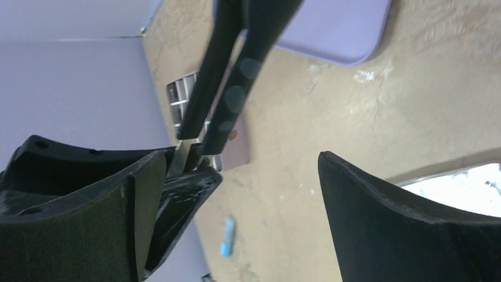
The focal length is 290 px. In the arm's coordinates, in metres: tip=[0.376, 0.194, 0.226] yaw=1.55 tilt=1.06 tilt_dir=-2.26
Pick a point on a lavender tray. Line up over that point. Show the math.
Lavender tray: at (333, 32)
Going straight down, the gripper lands at: (428, 101)
Offset right in the image ≈ -0.110 m
Offset up in the image ≈ 0.062 m
Image right, in the arm's axes = (cos(yaw), sin(yaw)) = (cos(1.55), sin(1.55)) = (0.021, 1.000)
Image up, in the arm's axes = (-sin(yaw), cos(yaw)) = (-1.000, 0.021)
Move = offset right × image right + offset up × image up = -0.110 × (0.021, 1.000) + 0.062 × (-1.000, 0.021) = (-0.064, -0.109) m
Target = tip + move = (0.376, 0.194) + (-0.064, -0.109) = (0.312, 0.085) m
Length of the move = √((-0.064)² + (-0.109)²) = 0.126 m
Lined up before the move (within 0.02 m)? 0.126 ≥ 0.02, so no
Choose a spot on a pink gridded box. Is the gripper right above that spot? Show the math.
Pink gridded box: at (232, 159)
Going straight down, the gripper lands at: (428, 101)
Offset right in the image ≈ -0.272 m
Offset up in the image ≈ -0.150 m
Image right, in the arm's axes = (cos(yaw), sin(yaw)) = (cos(1.55), sin(1.55)) = (0.021, 1.000)
Image up, in the arm's axes = (-sin(yaw), cos(yaw)) = (-1.000, 0.021)
Move = offset right × image right + offset up × image up = -0.272 × (0.021, 1.000) + (-0.150) × (-1.000, 0.021) = (0.144, -0.275) m
Target = tip + move = (0.376, 0.194) + (0.144, -0.275) = (0.520, -0.081) m
Length of the move = √(0.144² + (-0.275)²) = 0.310 m
Lined up (within 0.02 m)? 0.310 ≥ 0.02, so no
